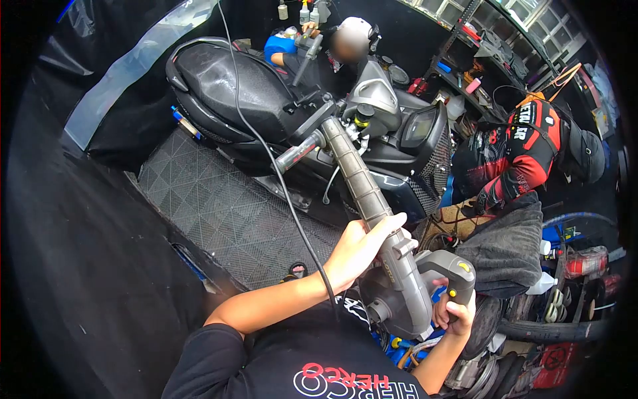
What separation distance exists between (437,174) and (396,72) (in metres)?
1.37

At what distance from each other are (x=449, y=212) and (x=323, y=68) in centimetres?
164.5

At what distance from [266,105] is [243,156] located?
0.29 meters

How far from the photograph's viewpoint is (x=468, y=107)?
1382 millimetres

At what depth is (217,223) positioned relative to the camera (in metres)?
1.37

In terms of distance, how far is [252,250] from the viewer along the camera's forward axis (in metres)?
1.35

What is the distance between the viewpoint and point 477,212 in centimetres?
80.9

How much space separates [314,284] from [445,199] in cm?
101.4

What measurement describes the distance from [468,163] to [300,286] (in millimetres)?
934

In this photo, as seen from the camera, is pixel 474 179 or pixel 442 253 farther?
pixel 474 179

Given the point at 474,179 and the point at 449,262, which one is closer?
the point at 449,262

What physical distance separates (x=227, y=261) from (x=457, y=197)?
1.54 m

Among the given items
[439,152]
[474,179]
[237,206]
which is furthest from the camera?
[237,206]

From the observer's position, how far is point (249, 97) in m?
0.81

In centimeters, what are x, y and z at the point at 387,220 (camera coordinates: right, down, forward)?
(8.4, 3.0, 24.5)

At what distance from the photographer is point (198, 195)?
4.593 ft

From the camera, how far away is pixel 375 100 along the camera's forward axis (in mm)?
502

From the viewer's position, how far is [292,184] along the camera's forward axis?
1.26m

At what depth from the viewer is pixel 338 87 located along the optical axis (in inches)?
47.26

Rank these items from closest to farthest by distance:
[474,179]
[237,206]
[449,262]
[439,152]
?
[449,262], [439,152], [474,179], [237,206]

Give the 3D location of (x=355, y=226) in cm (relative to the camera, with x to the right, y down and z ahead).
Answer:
(5.1, 4.3, 28.7)

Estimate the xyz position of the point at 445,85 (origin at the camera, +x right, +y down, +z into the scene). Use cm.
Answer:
(101.3, -89.9, 124.7)
